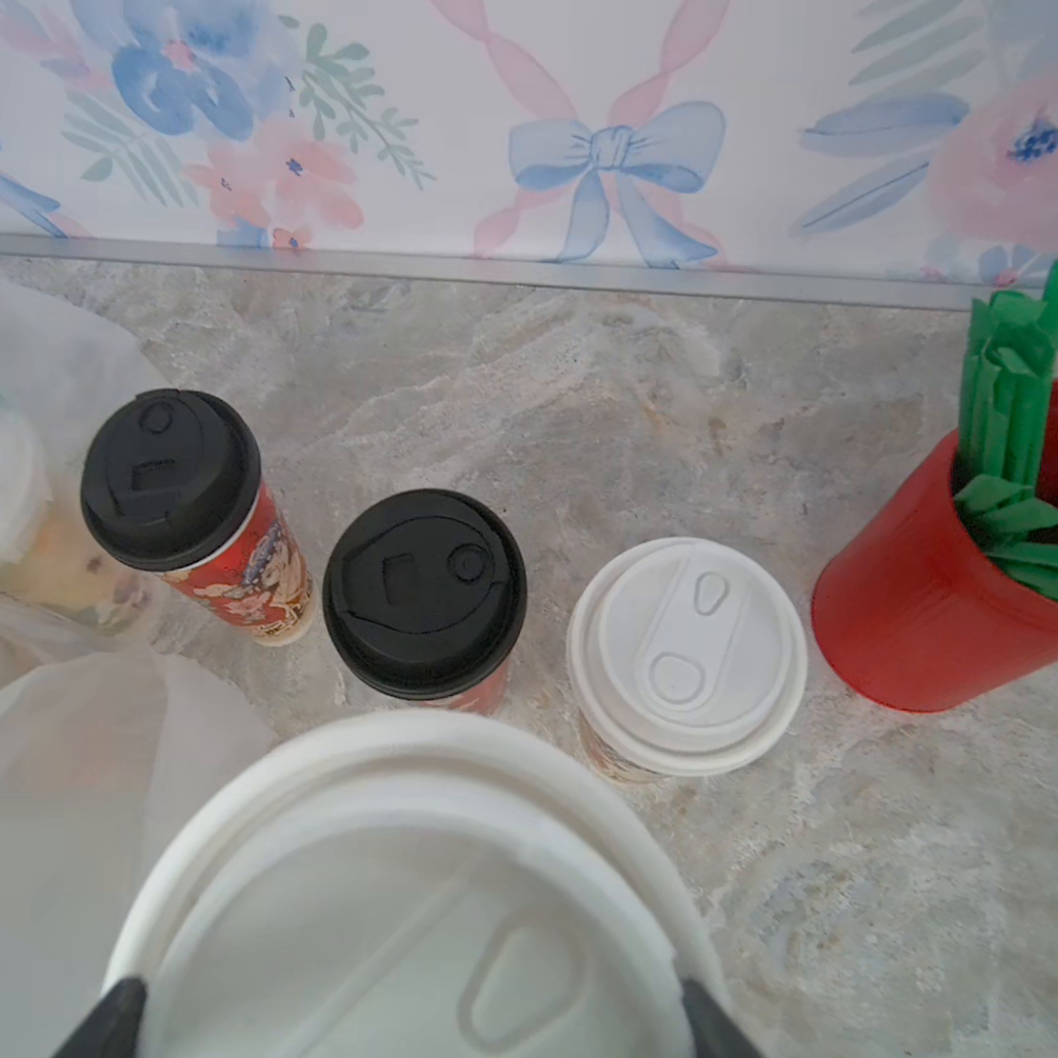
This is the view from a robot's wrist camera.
From the camera's view, would pushing the black-lidded cup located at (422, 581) on its left side make it slide toward the white lid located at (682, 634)?
yes
If the arm must stay on the far side of the white lid from the black-lidded cup, which side of the white lid should it be on, right or left?
right
